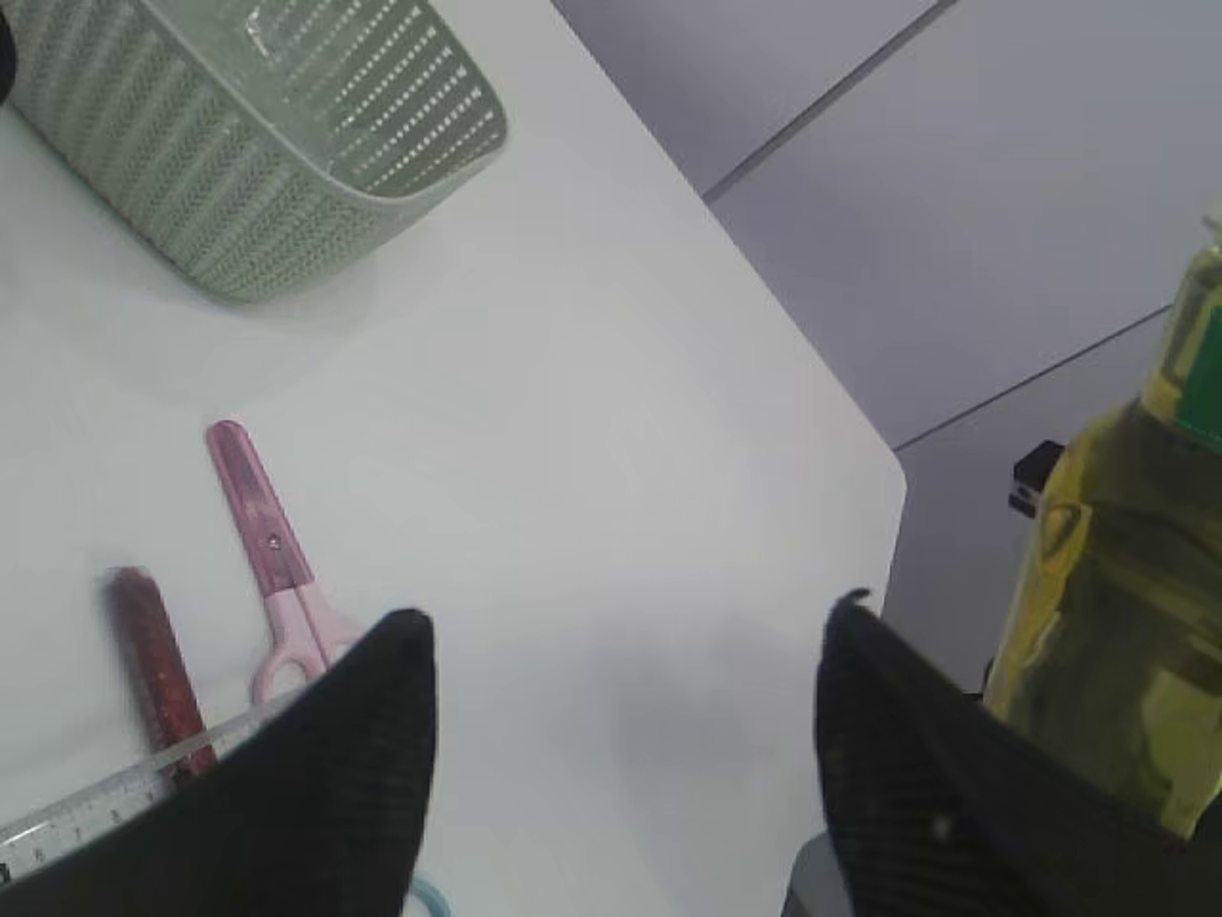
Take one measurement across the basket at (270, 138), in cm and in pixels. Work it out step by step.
True size ≈ 17.0 cm
Opposite edges: (58, 150), (499, 150)
Size in the image = 499 - 58 = 441 px
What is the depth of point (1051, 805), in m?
0.075
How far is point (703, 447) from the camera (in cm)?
58.9
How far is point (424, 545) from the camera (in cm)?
39.2
